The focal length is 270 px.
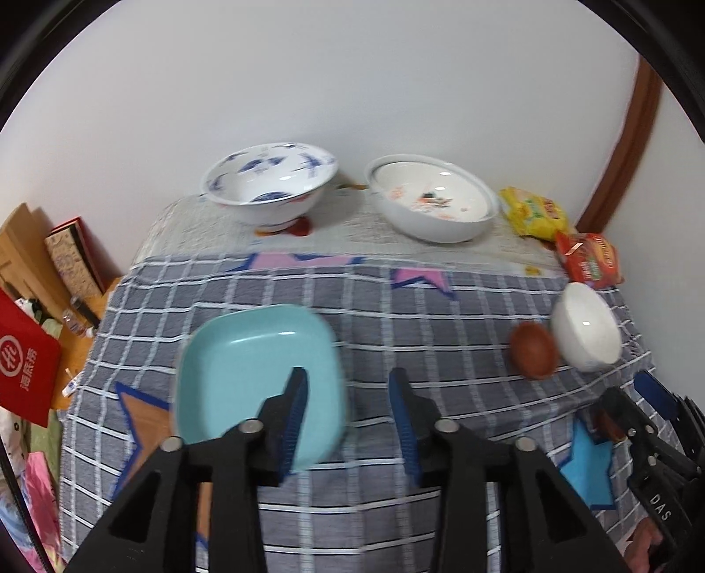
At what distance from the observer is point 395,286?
0.302 m

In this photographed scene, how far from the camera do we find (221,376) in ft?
0.736

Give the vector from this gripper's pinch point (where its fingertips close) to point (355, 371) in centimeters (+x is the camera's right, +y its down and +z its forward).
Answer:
(0.7, 2.5, 11.6)

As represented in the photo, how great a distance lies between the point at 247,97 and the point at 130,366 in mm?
400

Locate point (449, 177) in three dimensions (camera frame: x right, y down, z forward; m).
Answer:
(0.172, -0.218, 0.399)

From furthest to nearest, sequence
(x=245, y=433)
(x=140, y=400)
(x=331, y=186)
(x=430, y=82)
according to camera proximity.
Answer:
(x=331, y=186) → (x=430, y=82) → (x=140, y=400) → (x=245, y=433)

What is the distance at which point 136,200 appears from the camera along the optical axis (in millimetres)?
391

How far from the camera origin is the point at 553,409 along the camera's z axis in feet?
0.689

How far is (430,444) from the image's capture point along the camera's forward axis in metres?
0.070

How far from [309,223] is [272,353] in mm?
211

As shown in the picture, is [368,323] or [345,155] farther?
[345,155]

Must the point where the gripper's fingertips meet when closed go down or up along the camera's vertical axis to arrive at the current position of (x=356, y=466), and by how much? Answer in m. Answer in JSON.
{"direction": "down", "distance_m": 0.094}

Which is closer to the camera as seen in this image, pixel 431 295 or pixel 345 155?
pixel 431 295

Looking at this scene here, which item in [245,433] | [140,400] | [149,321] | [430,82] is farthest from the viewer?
[430,82]

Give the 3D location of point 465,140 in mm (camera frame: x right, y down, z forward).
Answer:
(209, -295, 383)

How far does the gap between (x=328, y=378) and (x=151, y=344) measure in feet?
0.656

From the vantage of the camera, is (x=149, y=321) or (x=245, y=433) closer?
(x=245, y=433)

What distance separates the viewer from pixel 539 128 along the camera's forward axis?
0.340 m

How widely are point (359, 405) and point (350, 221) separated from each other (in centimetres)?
26.2

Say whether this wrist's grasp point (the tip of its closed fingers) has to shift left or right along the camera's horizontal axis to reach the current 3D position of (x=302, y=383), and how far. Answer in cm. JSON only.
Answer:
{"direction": "left", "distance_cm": 1.8}

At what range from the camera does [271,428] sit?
7.6cm

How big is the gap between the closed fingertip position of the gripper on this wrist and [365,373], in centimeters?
12.1

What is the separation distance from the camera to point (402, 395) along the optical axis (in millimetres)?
94

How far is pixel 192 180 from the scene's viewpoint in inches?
15.47

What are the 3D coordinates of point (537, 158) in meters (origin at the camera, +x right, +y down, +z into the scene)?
(0.391, -0.305, 0.396)

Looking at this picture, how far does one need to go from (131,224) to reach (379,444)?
61.9cm

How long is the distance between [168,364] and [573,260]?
56.9 cm
